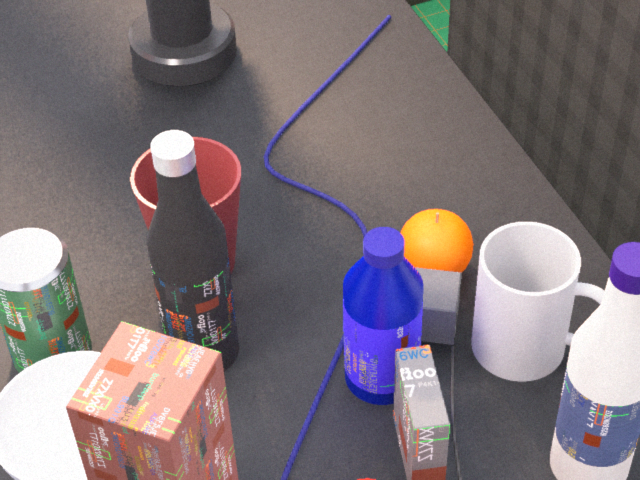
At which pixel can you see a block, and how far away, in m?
[440, 305], 1.011 m

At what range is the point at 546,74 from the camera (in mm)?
1518

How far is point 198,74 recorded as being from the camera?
1268 millimetres

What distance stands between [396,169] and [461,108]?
11.0 centimetres

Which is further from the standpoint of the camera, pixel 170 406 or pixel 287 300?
pixel 287 300

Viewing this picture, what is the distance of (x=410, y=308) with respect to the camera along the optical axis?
923 mm

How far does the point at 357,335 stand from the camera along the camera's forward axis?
94.6 centimetres

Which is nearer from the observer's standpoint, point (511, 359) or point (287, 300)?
point (511, 359)

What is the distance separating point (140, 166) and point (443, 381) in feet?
1.01

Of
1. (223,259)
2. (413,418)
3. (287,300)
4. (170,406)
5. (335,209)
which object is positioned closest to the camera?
(170,406)

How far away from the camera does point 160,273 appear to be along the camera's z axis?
93.9 cm

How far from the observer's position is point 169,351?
79.0 centimetres

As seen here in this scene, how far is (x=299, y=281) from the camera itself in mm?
1092

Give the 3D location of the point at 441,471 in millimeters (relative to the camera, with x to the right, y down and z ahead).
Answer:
(90, 171, 920)

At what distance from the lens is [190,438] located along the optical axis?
0.78 metres

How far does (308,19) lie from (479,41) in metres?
0.39

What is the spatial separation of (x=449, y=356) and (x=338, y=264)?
139 mm

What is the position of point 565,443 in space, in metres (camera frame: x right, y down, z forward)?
(0.179, 0.149, 0.911)
